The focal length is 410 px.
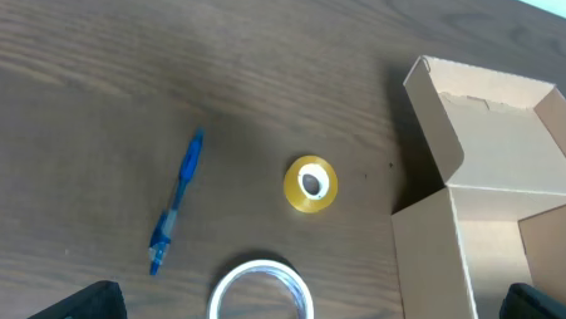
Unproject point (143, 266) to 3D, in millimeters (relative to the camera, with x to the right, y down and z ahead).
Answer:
(-119, 92, 356)

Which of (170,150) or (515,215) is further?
(515,215)

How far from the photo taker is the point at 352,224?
42.9cm

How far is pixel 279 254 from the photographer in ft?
1.29

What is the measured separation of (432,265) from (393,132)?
0.18 meters

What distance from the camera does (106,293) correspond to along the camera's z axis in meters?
0.09

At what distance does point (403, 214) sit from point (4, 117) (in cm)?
38.5

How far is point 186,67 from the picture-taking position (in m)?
0.44

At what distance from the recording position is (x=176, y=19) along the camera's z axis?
18.06 inches

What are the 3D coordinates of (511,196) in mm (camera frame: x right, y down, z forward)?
(235, 38, 403)

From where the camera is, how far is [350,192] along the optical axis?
1.453 ft

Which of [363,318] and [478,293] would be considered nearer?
[363,318]

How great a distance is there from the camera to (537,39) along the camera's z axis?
66.2cm

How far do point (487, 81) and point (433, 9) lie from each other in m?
0.21

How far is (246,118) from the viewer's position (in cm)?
43.9

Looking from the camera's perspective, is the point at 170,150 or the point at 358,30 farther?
the point at 358,30

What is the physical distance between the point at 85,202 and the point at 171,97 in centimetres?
13.0

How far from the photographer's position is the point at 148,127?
1.323ft

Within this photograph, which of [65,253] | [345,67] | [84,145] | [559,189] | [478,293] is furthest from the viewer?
[345,67]

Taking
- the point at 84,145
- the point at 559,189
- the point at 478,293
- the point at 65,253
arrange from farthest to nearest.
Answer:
the point at 478,293 → the point at 559,189 → the point at 84,145 → the point at 65,253

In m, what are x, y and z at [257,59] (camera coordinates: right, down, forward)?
(-0.028, -0.115, 0.472)

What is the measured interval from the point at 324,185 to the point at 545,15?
584 millimetres

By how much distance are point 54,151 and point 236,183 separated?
16.3cm
